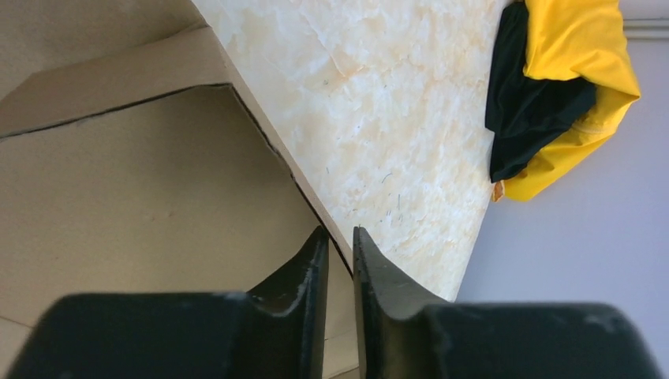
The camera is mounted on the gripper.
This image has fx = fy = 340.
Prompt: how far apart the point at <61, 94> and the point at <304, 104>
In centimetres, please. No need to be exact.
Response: About 17 cm.

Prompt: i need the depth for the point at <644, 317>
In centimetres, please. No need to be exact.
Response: About 62 cm.

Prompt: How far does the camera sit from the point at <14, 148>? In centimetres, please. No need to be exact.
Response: About 16 cm.

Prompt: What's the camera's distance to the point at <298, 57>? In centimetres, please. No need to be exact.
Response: About 27 cm.

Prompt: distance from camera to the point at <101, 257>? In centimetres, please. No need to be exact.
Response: About 20 cm.

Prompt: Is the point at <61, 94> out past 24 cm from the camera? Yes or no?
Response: No.

